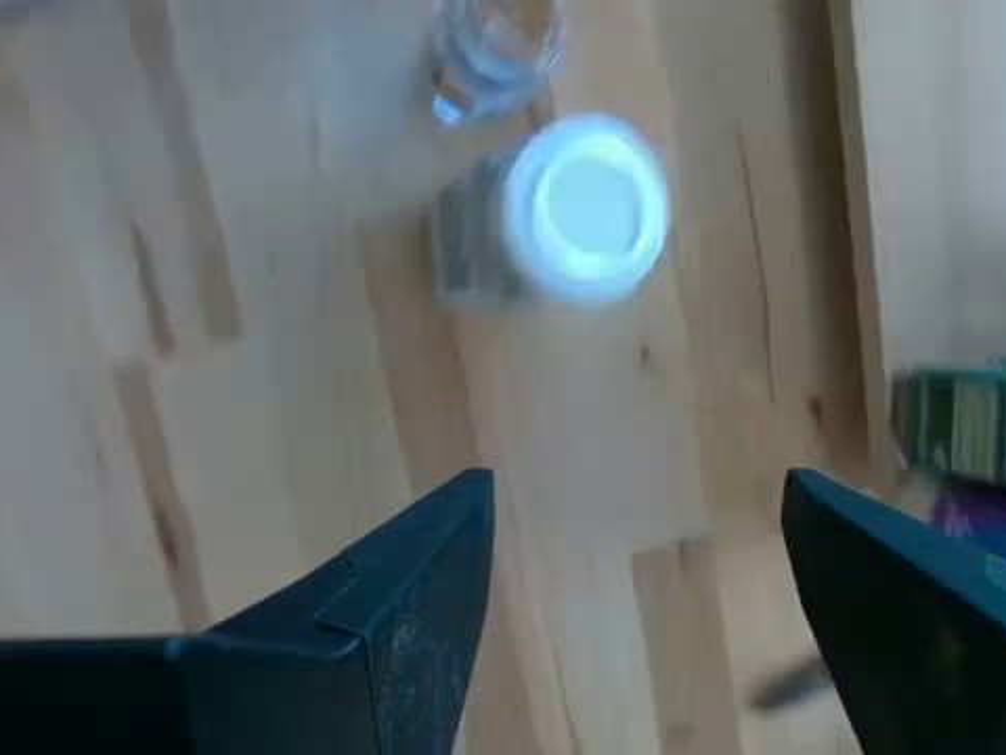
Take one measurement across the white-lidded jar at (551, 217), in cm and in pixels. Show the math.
Actual size ≈ 4.3 cm
Edge pixels: (551, 124), (551, 298)
Size in the image = 298 - 124 = 174 px
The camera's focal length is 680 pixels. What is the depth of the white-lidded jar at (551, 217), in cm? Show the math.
Depth = focal length × actual size / size in the image = 680 × 4.3 / 174 = 16.8 cm
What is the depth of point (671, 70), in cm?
29.2
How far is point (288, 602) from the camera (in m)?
0.064
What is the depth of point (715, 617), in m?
0.327
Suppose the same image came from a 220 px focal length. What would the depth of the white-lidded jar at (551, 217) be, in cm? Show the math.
Depth = focal length × actual size / size in the image = 220 × 4.3 / 174 = 5.4 cm
